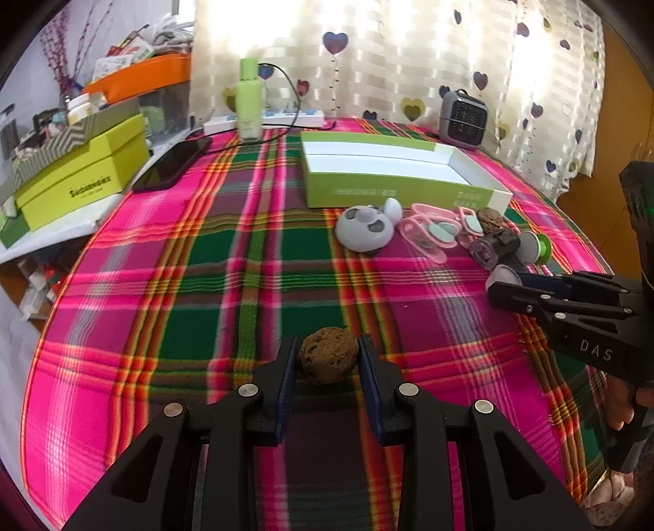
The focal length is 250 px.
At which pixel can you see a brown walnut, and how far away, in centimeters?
[327, 354], 10.1 centimeters

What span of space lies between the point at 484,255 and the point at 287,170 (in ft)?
0.761

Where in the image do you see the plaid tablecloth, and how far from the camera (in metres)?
[204,261], 0.173 metres

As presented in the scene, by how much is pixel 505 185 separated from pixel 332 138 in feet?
1.011

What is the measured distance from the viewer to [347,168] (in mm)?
293

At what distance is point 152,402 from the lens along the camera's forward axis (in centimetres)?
10.0

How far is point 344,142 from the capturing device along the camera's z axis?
30.8cm

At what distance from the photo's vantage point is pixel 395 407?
0.073 meters

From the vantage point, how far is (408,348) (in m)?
0.135

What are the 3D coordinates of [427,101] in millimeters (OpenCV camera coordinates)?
(279, -492, 532)

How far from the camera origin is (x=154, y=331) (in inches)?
5.12

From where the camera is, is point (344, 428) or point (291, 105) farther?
point (291, 105)

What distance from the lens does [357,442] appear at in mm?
98

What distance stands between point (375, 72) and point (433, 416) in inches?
27.55

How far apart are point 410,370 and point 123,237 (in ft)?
0.897

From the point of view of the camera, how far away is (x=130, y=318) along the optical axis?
13.3cm

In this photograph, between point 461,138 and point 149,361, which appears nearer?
point 149,361

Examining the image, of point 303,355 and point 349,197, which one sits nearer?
point 303,355

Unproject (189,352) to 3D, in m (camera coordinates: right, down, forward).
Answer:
(-0.079, 0.043, 0.125)
